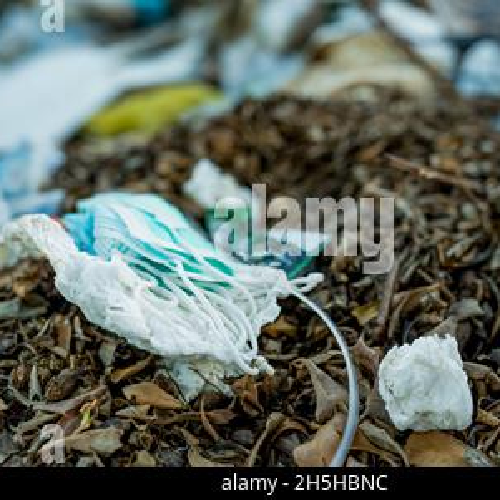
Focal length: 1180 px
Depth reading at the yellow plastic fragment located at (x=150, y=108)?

43.8 inches.

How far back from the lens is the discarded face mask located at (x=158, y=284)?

25.8 inches.

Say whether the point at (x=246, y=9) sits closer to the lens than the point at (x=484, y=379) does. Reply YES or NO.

NO.

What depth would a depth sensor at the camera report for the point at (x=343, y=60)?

46.1 inches.

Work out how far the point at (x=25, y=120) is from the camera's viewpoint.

45.1 inches.

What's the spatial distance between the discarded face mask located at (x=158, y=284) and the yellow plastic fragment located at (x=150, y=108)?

19.2 inches.

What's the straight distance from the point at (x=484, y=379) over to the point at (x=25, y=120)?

25.9 inches.

